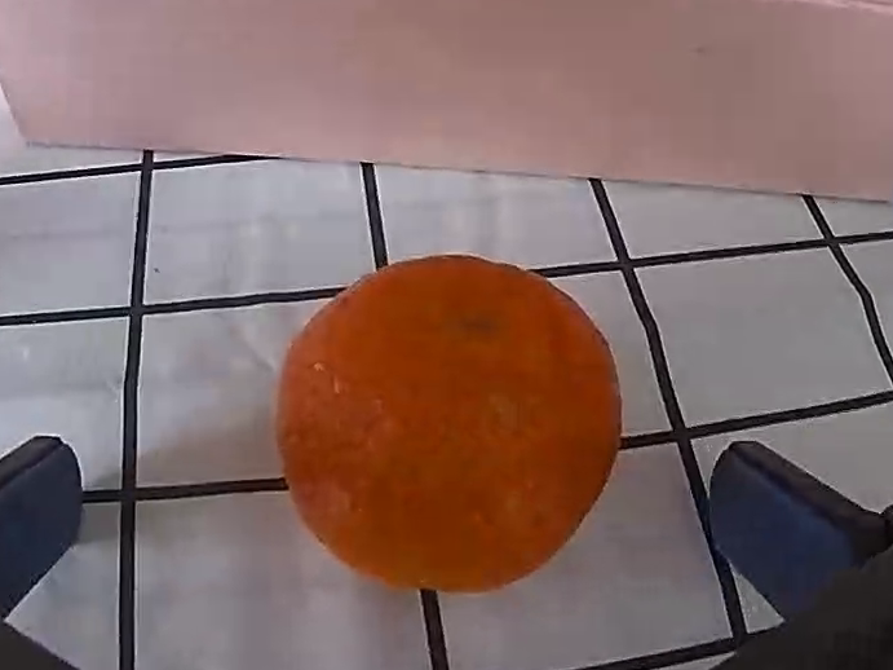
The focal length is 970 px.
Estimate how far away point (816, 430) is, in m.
0.16
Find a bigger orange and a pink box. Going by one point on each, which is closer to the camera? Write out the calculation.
Bigger orange: pixel (450, 401), depth ≈ 11.0 cm
Pink box: pixel (773, 27), depth ≈ 17.0 cm
Compare the depths: 11.0 < 17.0
Closer: bigger orange
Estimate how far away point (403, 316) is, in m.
0.12
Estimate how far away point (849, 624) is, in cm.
6.7
